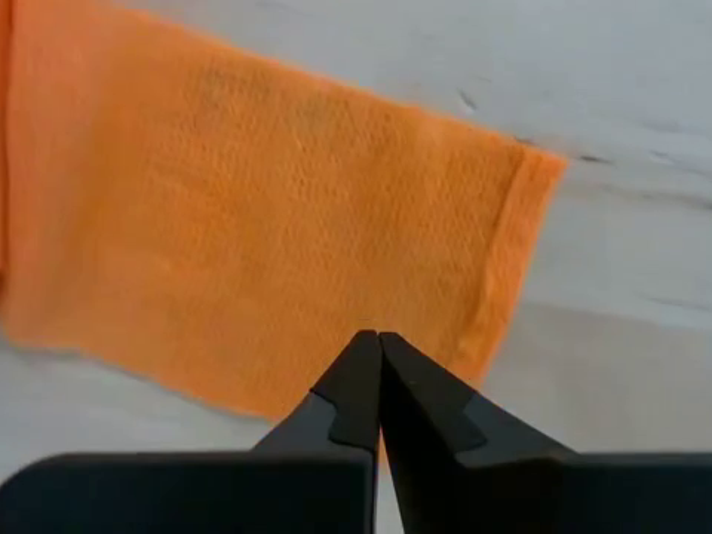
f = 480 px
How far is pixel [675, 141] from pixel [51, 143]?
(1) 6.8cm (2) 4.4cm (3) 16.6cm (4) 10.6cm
3
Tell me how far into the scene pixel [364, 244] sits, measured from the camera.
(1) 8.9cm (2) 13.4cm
2
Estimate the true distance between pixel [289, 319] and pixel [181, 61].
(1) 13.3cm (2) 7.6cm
2
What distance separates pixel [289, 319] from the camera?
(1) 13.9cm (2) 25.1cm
1
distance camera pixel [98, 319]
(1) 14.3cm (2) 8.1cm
1
